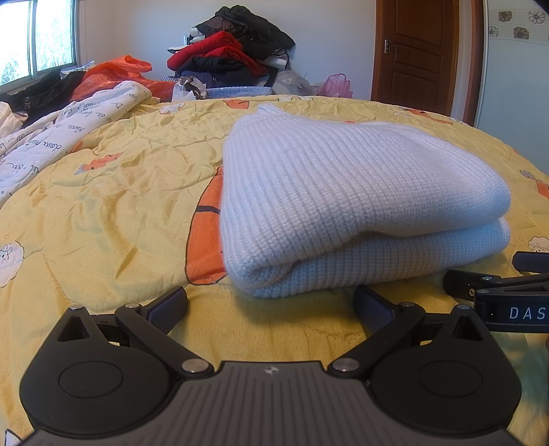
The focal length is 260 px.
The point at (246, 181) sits 147 mm from the camera.
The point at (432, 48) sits 1600 mm from the camera.
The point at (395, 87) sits 1925 mm from the camera.
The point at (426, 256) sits 139 mm from the camera.
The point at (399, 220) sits 120 mm from the camera.
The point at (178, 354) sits 65 mm from the camera.
